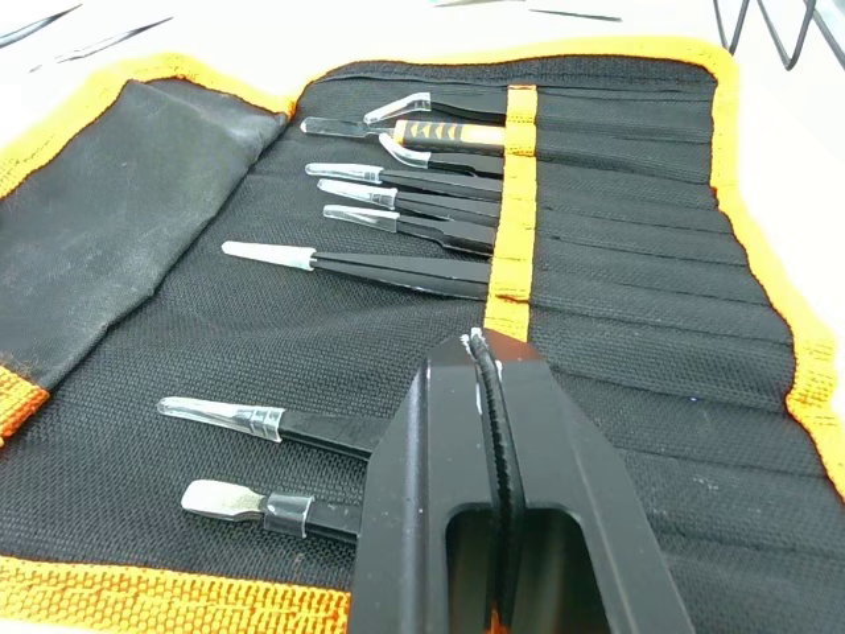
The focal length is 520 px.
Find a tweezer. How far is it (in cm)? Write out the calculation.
Pixel: (453, 278)
Edges: (225, 252), (488, 282)
Apparent size = sqrt((488 - 225)^2 + (282 - 252)^2) = 265 px
Physical size ≈ 7.4 cm
Depth = focal length * physical size / apparent size = 520 * 7.4 / 265 = 14.5 cm
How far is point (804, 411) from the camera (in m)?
0.11
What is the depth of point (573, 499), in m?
0.06
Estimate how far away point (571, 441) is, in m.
0.07
